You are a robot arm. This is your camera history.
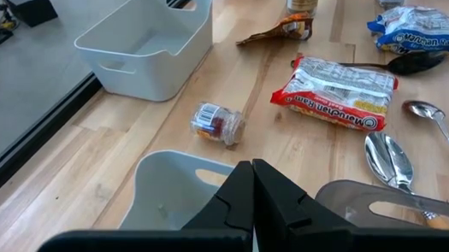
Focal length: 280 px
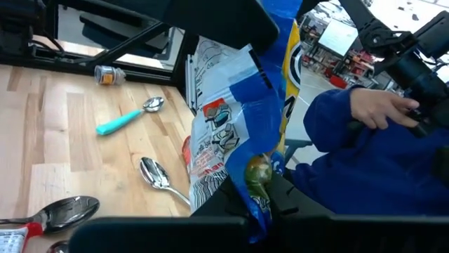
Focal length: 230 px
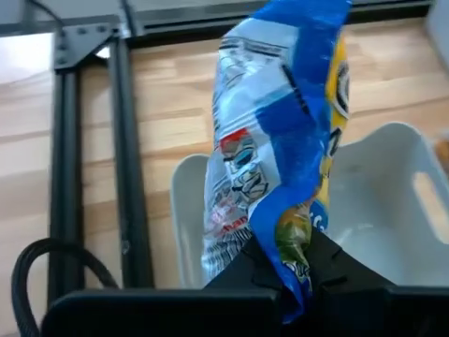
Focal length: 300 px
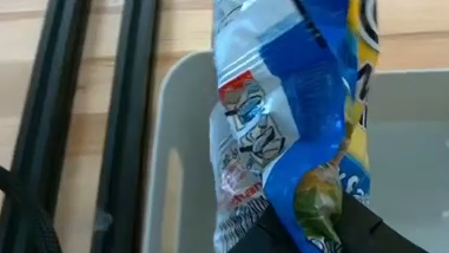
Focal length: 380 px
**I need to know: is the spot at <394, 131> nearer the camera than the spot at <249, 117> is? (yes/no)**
No

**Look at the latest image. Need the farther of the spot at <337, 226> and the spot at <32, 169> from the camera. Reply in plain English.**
The spot at <32, 169>, I'd say.

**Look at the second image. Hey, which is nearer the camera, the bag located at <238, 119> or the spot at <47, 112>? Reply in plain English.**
Closer: the bag located at <238, 119>

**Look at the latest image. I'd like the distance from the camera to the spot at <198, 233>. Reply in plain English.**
That's 21.9 centimeters.

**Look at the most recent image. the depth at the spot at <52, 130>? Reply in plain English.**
The depth is 24.9 centimeters.

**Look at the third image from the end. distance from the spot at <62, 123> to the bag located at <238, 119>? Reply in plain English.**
Just about 42.7 centimeters.

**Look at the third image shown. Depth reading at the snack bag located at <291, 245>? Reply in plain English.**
Around 7.3 centimeters.

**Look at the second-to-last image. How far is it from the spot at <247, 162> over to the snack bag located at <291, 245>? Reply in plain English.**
Around 2.4 centimeters, point to point.

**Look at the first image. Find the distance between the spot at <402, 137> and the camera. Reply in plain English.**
Depth: 31.4 centimeters.

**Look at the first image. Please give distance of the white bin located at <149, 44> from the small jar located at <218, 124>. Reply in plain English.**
26.8 centimeters

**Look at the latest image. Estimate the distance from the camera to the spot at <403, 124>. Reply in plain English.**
Its depth is about 22.5 centimeters.

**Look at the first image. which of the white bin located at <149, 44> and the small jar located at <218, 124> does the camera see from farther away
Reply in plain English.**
The white bin, I'd say.

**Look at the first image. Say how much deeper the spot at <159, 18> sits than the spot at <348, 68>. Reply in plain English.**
Close to 14.3 centimeters.

